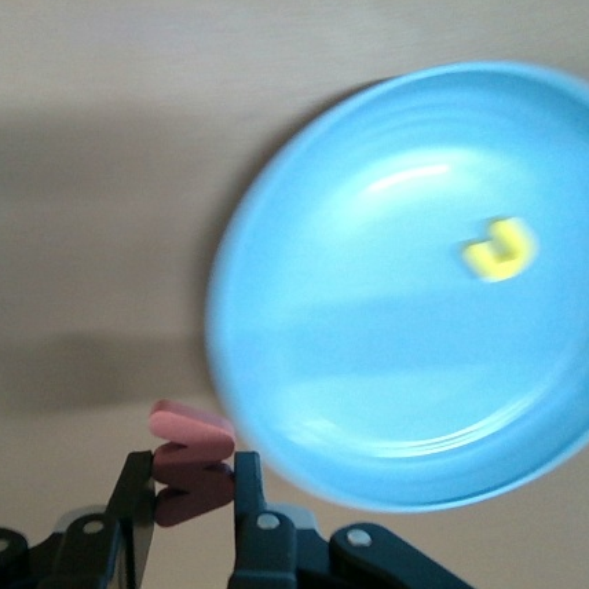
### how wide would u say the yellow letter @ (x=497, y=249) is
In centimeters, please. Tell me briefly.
The breadth of the yellow letter @ (x=497, y=249) is about 2.0 centimetres.

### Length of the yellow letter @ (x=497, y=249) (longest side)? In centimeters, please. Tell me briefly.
At its longest, the yellow letter @ (x=497, y=249) measures roughly 2.9 centimetres.

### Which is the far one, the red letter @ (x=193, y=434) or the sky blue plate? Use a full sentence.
Checking the red letter @ (x=193, y=434) against the sky blue plate, the farther from the camera turns out to be the sky blue plate.

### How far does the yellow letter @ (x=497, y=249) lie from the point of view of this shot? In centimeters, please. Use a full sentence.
The camera sees the yellow letter @ (x=497, y=249) at a depth of 22.9 centimetres.

